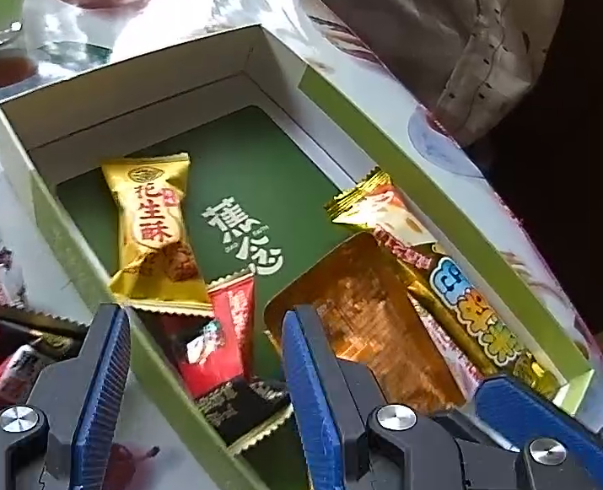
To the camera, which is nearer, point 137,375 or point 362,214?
point 137,375

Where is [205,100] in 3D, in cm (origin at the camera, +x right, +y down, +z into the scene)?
(-4.8, -7.4, 25.6)

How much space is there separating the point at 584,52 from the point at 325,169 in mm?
650

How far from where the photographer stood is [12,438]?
69 mm

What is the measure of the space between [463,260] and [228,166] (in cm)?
11.9

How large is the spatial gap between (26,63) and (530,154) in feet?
2.749

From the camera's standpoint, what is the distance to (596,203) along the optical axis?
823 millimetres

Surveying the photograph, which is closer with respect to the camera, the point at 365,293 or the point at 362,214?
the point at 365,293

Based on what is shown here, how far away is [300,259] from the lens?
0.739 ft

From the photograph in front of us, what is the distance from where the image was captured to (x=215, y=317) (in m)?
0.180

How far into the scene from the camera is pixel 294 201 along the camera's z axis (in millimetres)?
242

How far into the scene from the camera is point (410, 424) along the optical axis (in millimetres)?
84

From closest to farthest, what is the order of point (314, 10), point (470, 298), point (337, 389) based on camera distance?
point (337, 389) < point (470, 298) < point (314, 10)

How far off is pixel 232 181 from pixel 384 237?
74mm

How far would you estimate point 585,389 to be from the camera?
0.652ft

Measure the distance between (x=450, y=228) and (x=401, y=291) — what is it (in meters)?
0.059

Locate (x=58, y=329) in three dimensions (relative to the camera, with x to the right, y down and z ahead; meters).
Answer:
(-0.076, 0.029, 0.152)

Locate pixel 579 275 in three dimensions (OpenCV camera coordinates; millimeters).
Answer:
(531, 69, 883)

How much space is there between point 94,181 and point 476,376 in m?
0.182

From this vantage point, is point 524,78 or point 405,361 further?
point 524,78

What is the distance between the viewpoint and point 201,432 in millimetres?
146

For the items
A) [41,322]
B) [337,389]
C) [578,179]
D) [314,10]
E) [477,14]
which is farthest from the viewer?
[578,179]

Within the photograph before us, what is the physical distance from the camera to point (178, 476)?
163 millimetres
